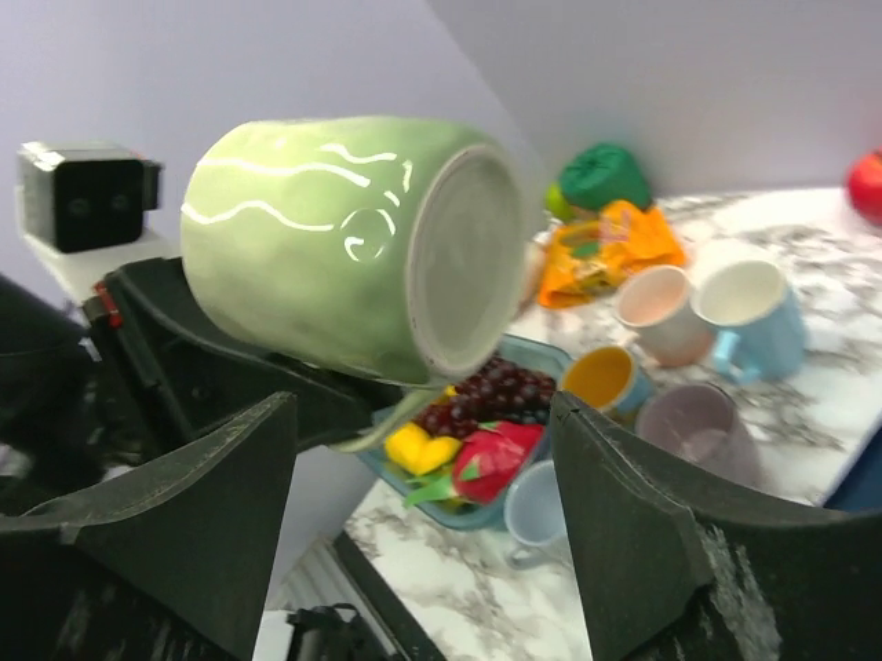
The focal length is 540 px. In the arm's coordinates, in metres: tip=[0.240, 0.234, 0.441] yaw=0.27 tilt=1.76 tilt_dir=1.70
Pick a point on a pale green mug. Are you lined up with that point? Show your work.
Pale green mug: pixel (353, 247)
Where the gripper would land if lowered straight down: below the picture
Error right in the picture: about 0.008 m
Error up in the picture: about 0.022 m
Picture right, in the arm's axes = (cos(yaw), sin(yaw)) = (cos(0.27), sin(0.27)) = (0.964, 0.267)
Picture up, in the arm's axes = (-sin(yaw), cos(yaw)) = (-0.267, 0.964)
Move = error right * picture right + error up * picture up = 0.008 * (0.964, 0.267) + 0.022 * (-0.267, 0.964) = (0.002, 0.023) m
Target = tip + move = (0.240, 0.234) + (0.002, 0.023) = (0.242, 0.257) m
Length of the move = sqrt(0.002^2 + 0.023^2) = 0.023 m
Lined up (within 0.02 m)? 0.023 >= 0.02, so no
